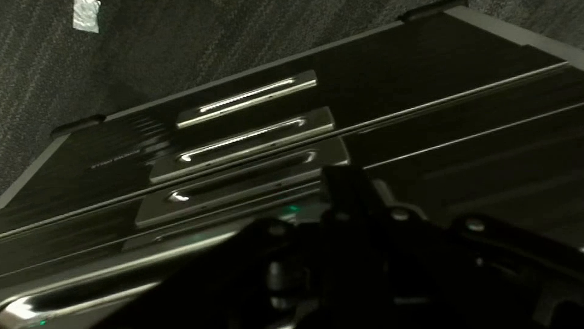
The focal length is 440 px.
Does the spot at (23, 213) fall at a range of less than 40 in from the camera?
Yes

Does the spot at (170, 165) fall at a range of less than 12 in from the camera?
No

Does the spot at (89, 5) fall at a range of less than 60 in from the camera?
Yes

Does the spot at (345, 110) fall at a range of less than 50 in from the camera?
Yes

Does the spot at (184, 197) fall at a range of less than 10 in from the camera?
No

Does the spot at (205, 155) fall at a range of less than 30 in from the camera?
Yes

